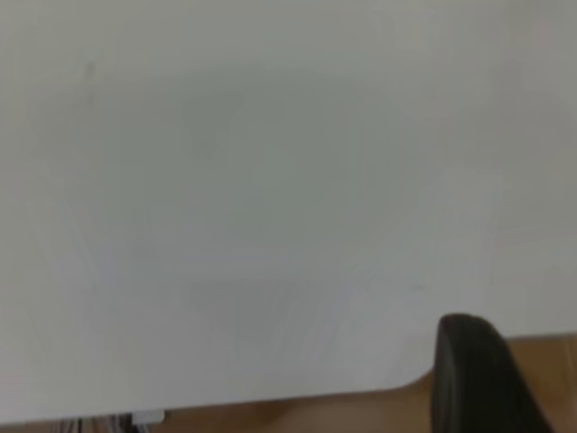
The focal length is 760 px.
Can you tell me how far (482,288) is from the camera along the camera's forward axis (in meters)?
0.490

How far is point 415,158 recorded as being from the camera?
0.512 metres

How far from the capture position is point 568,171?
511 millimetres

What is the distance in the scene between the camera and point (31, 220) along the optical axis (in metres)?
0.499

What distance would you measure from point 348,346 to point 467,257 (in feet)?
0.318

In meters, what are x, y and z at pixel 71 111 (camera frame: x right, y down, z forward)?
(-0.149, -0.073, 0.518)

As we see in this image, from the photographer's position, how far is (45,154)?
0.510 m

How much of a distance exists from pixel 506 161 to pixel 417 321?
12.5 centimetres

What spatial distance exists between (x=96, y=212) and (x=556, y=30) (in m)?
0.341

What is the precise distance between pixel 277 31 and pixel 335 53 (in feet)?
0.146

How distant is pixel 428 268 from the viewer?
0.493m

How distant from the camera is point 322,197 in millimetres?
505

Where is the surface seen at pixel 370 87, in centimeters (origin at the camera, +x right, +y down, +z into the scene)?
(5.7, -9.0, 52.5)

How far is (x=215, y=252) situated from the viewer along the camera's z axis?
1.622 ft

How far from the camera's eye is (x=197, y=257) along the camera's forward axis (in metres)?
0.494

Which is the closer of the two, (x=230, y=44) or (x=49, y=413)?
(x=49, y=413)

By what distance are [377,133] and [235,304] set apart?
151 mm

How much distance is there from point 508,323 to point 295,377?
0.138 meters

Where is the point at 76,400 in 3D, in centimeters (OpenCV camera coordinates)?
(-13.0, 11.3, 47.0)
